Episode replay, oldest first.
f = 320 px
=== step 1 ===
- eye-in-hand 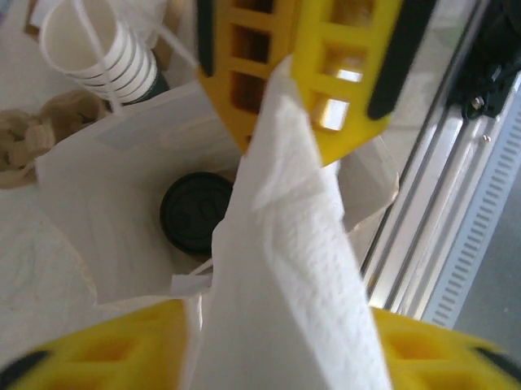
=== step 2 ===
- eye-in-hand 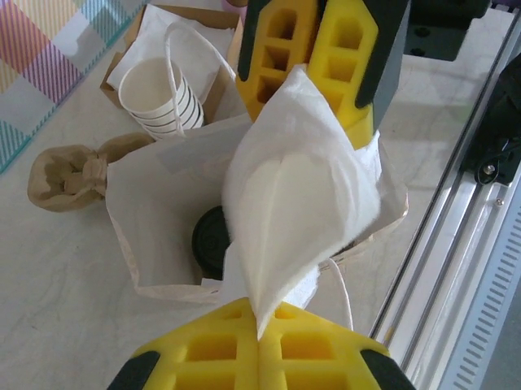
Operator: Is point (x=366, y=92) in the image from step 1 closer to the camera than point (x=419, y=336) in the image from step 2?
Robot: yes
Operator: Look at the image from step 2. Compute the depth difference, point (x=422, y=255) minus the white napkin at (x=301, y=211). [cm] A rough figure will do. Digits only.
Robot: 39
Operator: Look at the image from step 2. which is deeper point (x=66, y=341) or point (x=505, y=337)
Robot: point (x=66, y=341)
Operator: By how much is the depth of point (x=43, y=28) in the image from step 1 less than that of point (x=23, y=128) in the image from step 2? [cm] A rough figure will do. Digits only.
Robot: 31
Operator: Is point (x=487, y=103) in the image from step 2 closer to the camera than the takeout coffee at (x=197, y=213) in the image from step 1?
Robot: no
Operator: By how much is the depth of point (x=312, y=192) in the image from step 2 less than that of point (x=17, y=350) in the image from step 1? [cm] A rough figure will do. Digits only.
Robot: 41
